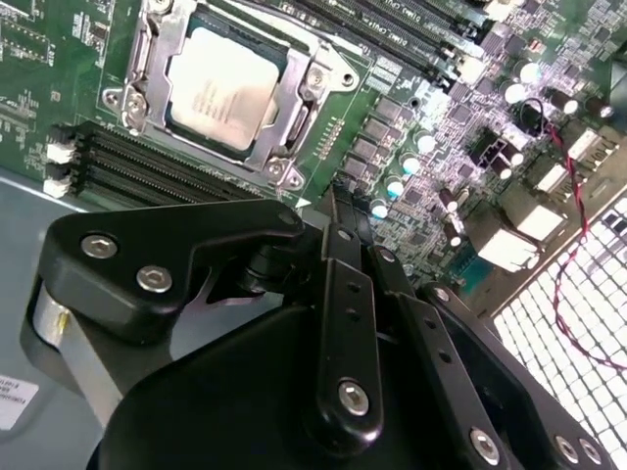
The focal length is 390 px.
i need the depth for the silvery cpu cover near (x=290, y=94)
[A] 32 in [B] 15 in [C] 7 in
[C] 7 in
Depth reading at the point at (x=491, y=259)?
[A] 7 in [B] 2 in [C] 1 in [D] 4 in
[A] 7 in
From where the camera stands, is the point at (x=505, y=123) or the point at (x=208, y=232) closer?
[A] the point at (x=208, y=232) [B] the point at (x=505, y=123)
[A] the point at (x=208, y=232)
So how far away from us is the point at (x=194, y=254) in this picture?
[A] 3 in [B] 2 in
[A] 3 in
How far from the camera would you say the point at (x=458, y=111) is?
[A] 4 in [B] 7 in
[B] 7 in
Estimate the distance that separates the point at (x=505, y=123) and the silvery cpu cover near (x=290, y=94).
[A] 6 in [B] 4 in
[B] 4 in
